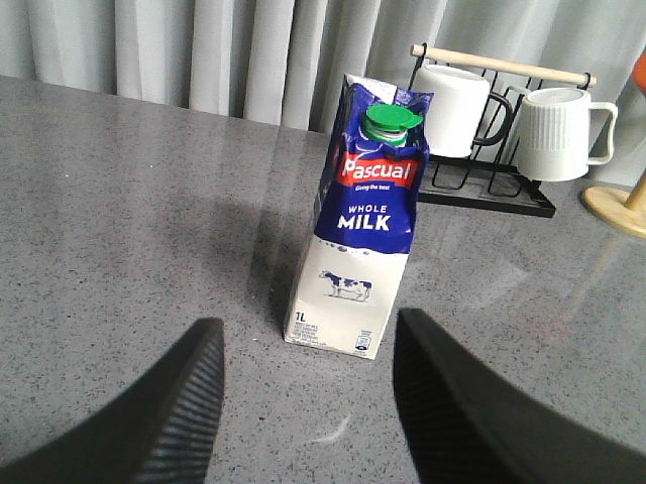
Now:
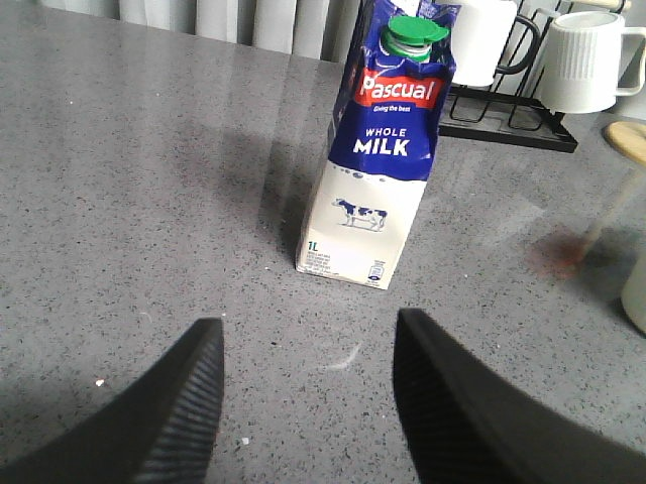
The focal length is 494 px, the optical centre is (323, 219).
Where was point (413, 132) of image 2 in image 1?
[393, 208]
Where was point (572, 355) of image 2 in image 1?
hidden
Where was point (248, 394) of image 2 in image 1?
[235, 474]
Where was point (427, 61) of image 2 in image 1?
[403, 145]
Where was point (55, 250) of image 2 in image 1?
[44, 325]
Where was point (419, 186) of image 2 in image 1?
[401, 258]
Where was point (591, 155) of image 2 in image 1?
[570, 220]
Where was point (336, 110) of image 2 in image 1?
[321, 185]
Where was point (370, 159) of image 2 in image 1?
[354, 234]
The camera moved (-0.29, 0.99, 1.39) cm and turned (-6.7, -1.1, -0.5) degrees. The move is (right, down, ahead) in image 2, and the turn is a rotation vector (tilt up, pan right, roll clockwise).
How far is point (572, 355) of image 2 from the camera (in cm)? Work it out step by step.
In image 1: hidden, so can't triangulate
Depth by eye ~ 37.8 cm
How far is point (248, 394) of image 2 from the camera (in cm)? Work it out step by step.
In image 1: (235, 474)
Lens distortion: small
Without the rotation = (235, 474) rotated by (6.7, 1.1, 0.5) degrees = (247, 403)
Parallax in y = 403 - 394 = 9 px, too small to triangulate
Depth by eye ~ 29.9 cm
